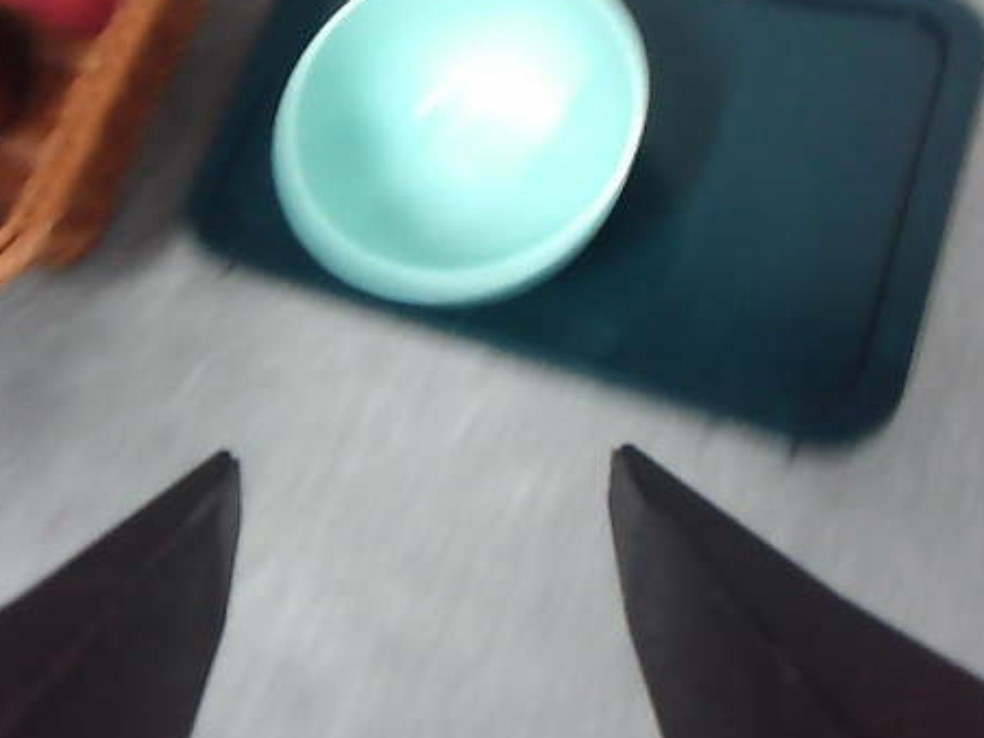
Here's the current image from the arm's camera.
Should a rope on the dark tray at (x=754, y=281) be pulled leftwards to centre it in the frame?
Answer: Yes.
Where would you grab the dark tray at (x=754, y=281), its left or right side, to pull it out toward the nearest side edge of the image?
Answer: Right.
